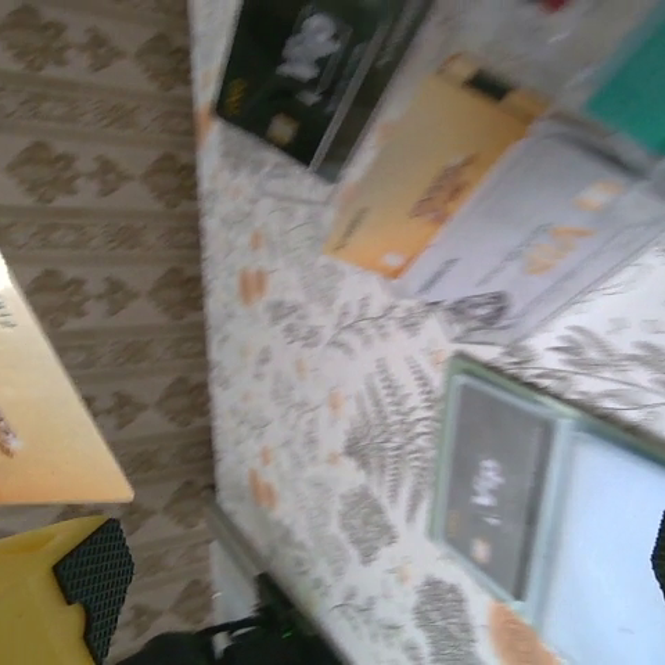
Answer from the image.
Query: Before grasping the tan-gold credit card at (x=7, y=388), what lateral and vertical alignment move is needed? Answer in centimetres.
Result: 8.5 cm left and 1.0 cm up
Query: By how much, and which way, is the dark card at (x=489, y=485) off to the side of the gripper? Answer in centimetres.
Result: 4.7 cm right
Query: How far is the pale grey-green card holder at (x=631, y=513) displaced sideways from the gripper fingers? Answer in centimetres.
Result: 8.4 cm right
Query: how much further forward from fingertips to the dark card at (x=489, y=485)
Answer in centimetres.
Result: 12.2 cm
Query: Compute the distance along the gripper's forward axis from the finger tips to the pale grey-green card holder at (x=631, y=513). Answer in centimetres.
Result: 7.1 cm
